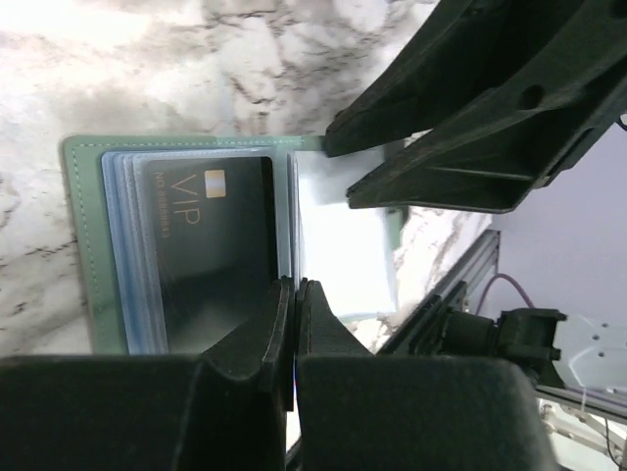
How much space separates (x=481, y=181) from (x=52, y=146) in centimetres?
17.6

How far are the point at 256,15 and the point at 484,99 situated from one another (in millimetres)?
122

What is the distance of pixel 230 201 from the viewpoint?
0.512ft

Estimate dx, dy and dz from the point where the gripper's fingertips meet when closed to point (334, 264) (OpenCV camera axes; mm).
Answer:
(16, -7, 44)

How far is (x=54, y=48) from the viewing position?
4.96 inches

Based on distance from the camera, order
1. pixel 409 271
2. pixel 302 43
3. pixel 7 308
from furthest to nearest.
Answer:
pixel 409 271 > pixel 302 43 > pixel 7 308

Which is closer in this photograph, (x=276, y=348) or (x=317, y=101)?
(x=276, y=348)

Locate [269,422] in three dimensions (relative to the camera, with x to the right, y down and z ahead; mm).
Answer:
(-8, 29, 61)

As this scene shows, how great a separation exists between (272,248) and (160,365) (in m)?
0.136

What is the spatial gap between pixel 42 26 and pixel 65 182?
50 millimetres

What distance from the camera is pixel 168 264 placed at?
15.0cm

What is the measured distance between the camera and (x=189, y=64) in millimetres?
167

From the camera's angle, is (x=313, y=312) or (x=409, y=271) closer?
(x=313, y=312)

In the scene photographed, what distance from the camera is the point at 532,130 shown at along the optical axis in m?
0.159

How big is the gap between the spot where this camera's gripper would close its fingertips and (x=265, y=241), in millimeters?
30

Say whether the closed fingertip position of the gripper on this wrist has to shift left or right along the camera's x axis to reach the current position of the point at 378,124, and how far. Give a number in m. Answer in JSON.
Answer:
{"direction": "right", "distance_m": 0.037}

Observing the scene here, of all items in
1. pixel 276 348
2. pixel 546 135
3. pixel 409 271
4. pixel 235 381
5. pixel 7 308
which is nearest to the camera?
pixel 235 381

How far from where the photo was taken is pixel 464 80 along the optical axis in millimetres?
186

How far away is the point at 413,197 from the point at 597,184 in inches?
23.77

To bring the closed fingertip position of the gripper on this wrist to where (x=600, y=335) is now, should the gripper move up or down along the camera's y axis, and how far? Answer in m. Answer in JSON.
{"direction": "down", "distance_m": 0.080}

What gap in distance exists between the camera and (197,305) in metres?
0.157

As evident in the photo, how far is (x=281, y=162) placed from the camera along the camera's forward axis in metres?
0.165

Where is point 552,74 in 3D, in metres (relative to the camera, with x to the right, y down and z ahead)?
(0.079, -0.056, 0.128)

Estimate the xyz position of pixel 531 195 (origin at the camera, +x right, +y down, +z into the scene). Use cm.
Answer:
(38.1, -7.9, 67.7)

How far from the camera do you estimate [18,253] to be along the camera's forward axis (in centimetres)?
12.6

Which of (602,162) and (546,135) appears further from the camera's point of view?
(602,162)

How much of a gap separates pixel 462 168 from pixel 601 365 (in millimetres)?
350
